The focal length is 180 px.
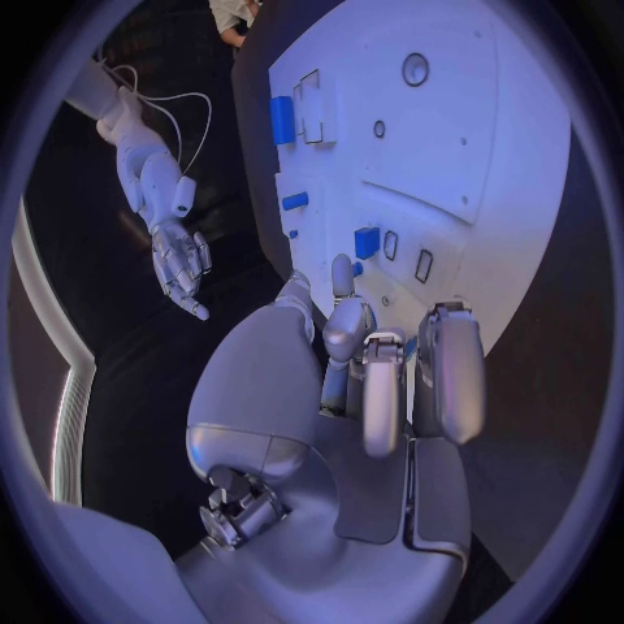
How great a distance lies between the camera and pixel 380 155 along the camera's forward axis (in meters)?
0.12

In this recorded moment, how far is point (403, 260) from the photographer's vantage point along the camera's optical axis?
14.9cm

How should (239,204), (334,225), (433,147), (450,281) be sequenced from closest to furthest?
(433,147) → (450,281) → (334,225) → (239,204)

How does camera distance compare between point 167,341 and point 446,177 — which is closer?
point 446,177

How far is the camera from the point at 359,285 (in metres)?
0.23

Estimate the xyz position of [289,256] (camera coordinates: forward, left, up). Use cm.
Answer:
(43.3, 6.6, 11.3)

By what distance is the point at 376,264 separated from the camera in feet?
0.62

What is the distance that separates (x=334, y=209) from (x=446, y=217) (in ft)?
0.47

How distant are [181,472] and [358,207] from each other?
0.80 metres

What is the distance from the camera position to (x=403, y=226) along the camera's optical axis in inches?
5.35

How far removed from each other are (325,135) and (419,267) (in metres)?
0.15

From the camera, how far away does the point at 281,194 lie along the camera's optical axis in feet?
1.02

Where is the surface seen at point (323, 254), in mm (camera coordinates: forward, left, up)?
(273, -12, 74)

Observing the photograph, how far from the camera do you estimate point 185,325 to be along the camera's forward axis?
82.5cm

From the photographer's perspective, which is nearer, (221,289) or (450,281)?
(450,281)

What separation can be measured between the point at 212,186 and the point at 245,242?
37.4 cm

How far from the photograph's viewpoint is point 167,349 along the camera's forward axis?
0.74m

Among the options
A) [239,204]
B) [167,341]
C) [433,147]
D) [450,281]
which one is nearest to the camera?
[433,147]

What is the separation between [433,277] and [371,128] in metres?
0.12

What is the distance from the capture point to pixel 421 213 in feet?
0.40

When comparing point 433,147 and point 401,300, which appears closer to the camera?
point 433,147

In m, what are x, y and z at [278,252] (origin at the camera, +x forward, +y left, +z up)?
(0.497, 0.107, 0.140)

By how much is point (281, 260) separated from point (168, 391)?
0.71m
